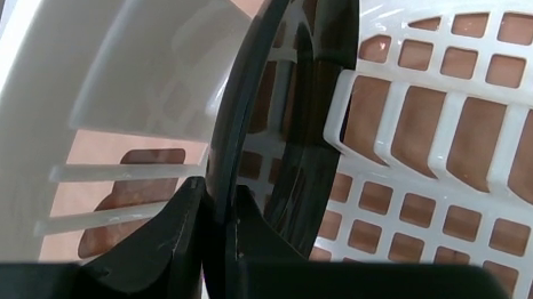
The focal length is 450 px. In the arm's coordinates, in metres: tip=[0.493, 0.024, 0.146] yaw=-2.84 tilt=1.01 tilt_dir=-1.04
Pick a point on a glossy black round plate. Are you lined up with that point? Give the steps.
Glossy black round plate: pixel (293, 114)
Going straight down, the gripper lands at: (296, 187)
Offset right in the image ≈ 0.018 m
Offset up in the image ≈ 0.030 m
Image right, in the arm's axes = (cos(yaw), sin(yaw)) = (cos(-2.84), sin(-2.84)) = (-0.955, -0.297)
Image up, in the arm's axes = (-sin(yaw), cos(yaw)) = (0.297, -0.955)
Move = offset right · image right + offset up · image up = 0.018 · (-0.955, -0.297) + 0.030 · (0.297, -0.955) = (-0.008, -0.034) m
Goal = tip + move = (0.493, 0.024) + (-0.008, -0.034) = (0.485, -0.010) m
Distance to move = √((-0.008)² + (-0.034)²) = 0.035 m
Lined up (within 0.02 m)? 0.035 ≥ 0.02, so no
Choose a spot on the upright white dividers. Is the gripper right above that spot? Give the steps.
Upright white dividers: pixel (341, 108)
Going straight down, the gripper lands at: (296, 187)
Offset right in the image ≈ 0.032 m
Offset up in the image ≈ 0.037 m
Image right, in the arm's axes = (cos(yaw), sin(yaw)) = (cos(-2.84), sin(-2.84)) = (-0.955, -0.297)
Image up, in the arm's axes = (-sin(yaw), cos(yaw)) = (0.297, -0.955)
Move = offset right · image right + offset up · image up = 0.032 · (-0.955, -0.297) + 0.037 · (0.297, -0.955) = (-0.020, -0.045) m
Goal = tip + move = (0.493, 0.024) + (-0.020, -0.045) = (0.473, -0.021) m
Distance to move = √((-0.020)² + (-0.045)²) = 0.049 m
Lined up (within 0.02 m)? 0.049 ≥ 0.02, so no
